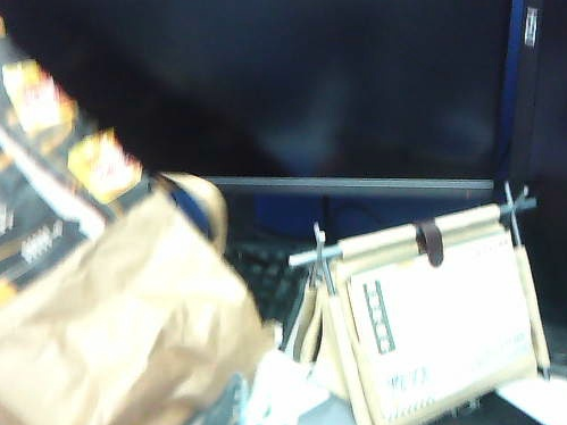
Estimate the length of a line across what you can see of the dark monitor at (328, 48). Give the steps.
Real size ≈ 49.5 cm
Opposite edges: (26, 48), (506, 48)
Apparent size = 506 - 26 = 480 px
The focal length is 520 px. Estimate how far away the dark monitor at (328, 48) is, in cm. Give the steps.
Distance from the camera = focal length * real size / apparent size = 520 * 49.5 / 480 = 53.6 cm
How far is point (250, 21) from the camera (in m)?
0.521
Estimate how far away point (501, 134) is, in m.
0.525
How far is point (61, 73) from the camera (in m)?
0.563
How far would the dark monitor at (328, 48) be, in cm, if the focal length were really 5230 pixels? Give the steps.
Distance from the camera = focal length * real size / apparent size = 5230 * 49.5 / 480 = 539.3 cm
